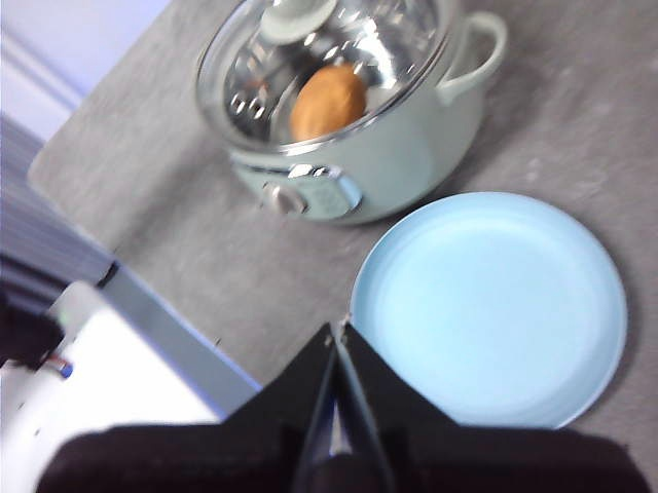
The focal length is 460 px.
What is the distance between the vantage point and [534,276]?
1.206 feet

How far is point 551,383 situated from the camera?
331mm

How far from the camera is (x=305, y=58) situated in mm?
480

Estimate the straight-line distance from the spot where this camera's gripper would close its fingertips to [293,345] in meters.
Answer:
0.31

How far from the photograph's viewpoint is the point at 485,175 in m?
0.43

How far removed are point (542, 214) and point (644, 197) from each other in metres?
0.08

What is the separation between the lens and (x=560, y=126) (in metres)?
0.42

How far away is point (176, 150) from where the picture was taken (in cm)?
62.9

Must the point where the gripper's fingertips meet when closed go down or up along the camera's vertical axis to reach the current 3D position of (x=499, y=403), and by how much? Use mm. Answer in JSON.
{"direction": "down", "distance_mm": 89}

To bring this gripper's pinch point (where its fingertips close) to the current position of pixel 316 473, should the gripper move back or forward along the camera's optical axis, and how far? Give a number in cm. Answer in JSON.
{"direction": "back", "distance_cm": 6.7}

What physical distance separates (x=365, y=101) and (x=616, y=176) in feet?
0.73

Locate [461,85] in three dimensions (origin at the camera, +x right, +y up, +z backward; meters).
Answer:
(0.089, 0.115, -0.335)

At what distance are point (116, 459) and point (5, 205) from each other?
1582 mm

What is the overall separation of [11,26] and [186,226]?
0.96m

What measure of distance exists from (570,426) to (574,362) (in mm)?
44

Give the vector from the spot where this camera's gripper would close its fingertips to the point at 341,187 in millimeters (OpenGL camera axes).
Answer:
(4, 72, -235)

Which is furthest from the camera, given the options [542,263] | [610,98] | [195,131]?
[195,131]

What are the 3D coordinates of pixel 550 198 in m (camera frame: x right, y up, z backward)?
(0.181, 0.039, -0.395)

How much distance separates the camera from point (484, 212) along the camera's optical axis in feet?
1.31

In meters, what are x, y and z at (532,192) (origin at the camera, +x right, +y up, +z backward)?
(0.169, 0.046, -0.404)

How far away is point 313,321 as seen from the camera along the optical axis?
1.422 feet

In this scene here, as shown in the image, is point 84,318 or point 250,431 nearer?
point 250,431

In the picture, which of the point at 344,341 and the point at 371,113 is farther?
the point at 371,113

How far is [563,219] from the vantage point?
36.1cm

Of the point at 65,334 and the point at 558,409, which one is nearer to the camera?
the point at 558,409

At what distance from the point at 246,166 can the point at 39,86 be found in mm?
1157

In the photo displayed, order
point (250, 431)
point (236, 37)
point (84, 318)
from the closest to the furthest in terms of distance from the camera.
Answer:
1. point (250, 431)
2. point (236, 37)
3. point (84, 318)
